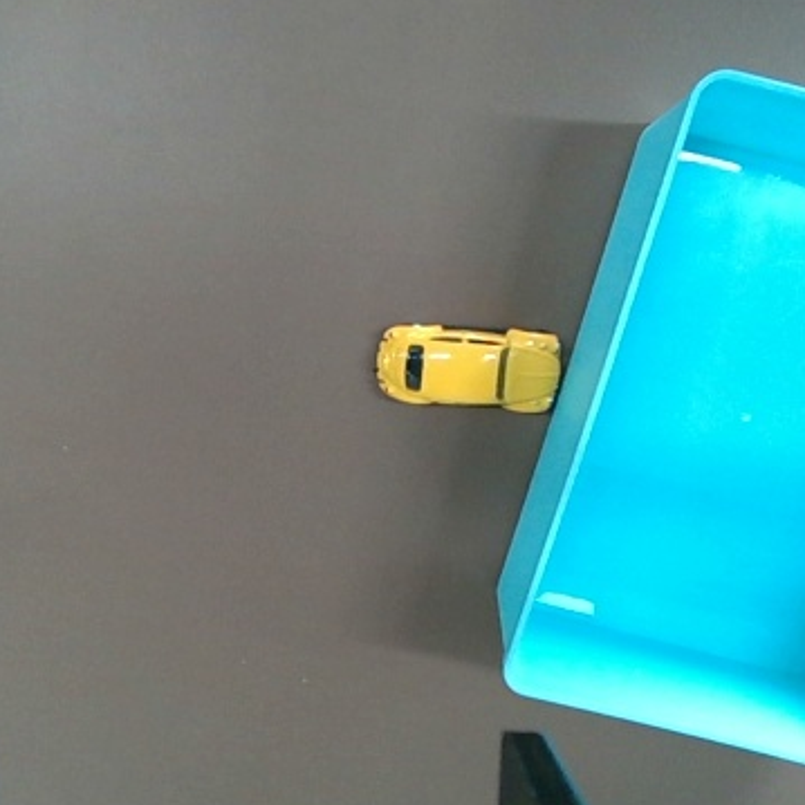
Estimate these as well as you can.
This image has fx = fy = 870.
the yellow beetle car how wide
43 millimeters
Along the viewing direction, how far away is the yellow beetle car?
499 millimeters
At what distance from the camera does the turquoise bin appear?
541 millimeters
